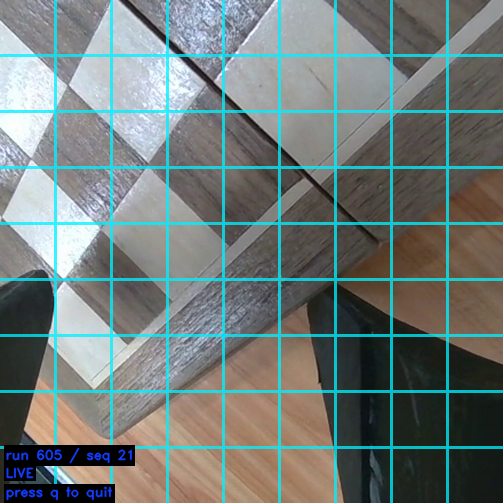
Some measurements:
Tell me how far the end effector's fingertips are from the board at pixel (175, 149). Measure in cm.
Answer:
Around 4.5 cm to the board at pixel (175, 149).
